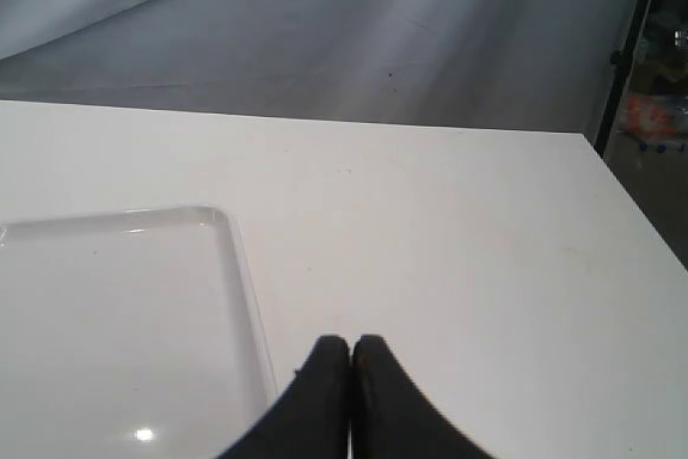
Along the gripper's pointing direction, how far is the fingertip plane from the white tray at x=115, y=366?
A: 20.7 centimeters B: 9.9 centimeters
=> A
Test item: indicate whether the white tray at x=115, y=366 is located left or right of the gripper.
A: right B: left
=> B
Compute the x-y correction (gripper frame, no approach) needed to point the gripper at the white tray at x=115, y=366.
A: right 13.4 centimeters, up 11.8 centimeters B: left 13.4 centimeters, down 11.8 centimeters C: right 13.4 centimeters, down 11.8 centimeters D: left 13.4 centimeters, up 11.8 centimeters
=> B
